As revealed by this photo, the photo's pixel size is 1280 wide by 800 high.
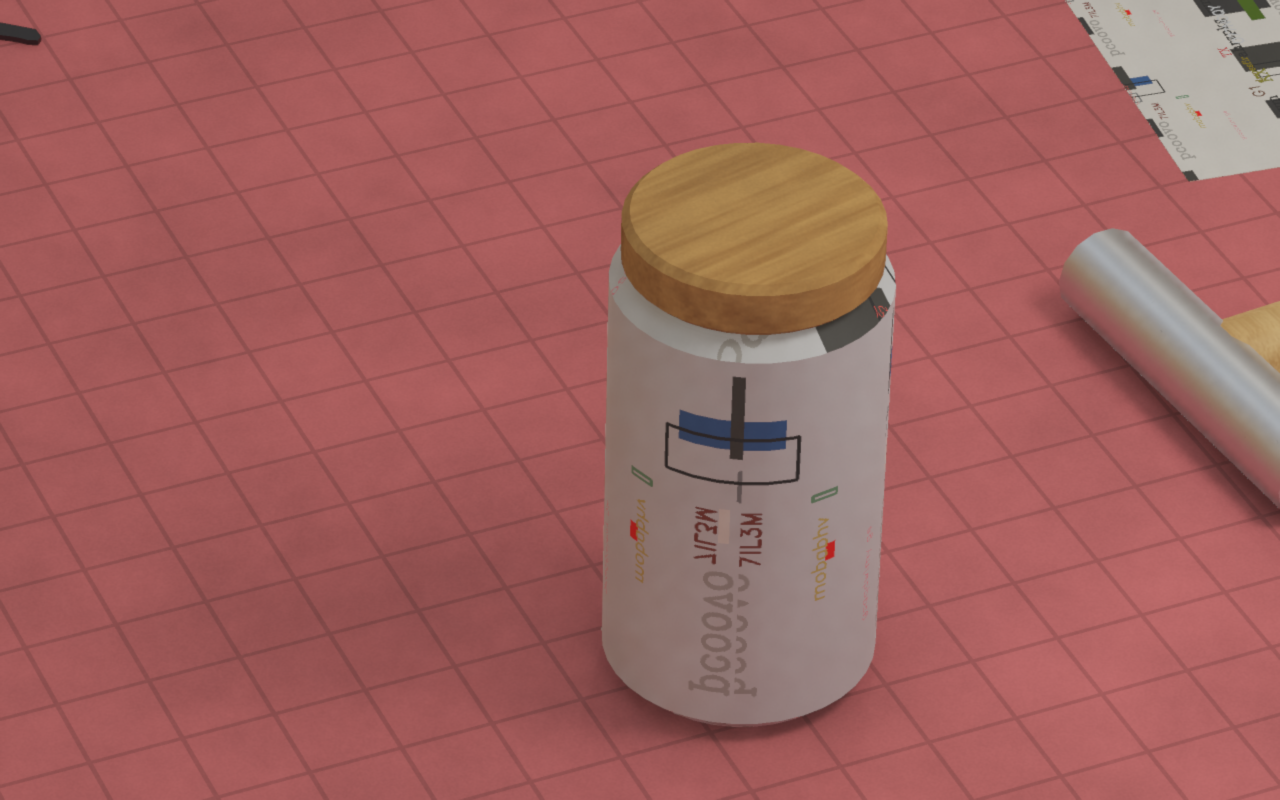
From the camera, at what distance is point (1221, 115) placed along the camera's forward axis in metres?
1.655

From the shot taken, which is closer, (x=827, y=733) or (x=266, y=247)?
(x=827, y=733)

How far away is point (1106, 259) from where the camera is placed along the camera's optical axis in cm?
155.0

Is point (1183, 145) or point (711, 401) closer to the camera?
point (711, 401)

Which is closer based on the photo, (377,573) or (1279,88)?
(377,573)

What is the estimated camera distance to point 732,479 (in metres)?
1.369

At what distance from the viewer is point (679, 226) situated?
1.358 meters

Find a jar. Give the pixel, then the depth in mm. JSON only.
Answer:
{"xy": [746, 433], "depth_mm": 1360}

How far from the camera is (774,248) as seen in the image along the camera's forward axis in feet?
4.434

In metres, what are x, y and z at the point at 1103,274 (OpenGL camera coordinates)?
(0.129, 0.035, -1.548)

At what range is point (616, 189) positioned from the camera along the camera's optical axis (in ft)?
5.309

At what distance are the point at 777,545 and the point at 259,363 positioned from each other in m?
0.221

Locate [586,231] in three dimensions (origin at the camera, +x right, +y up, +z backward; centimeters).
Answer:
(-1.5, 4.9, -160.1)

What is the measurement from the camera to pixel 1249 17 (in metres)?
1.699

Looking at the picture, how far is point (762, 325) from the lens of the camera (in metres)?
1.344

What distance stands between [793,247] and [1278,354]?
0.222 meters

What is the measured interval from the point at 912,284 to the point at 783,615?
0.690 feet

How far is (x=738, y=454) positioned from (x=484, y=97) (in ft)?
1.042
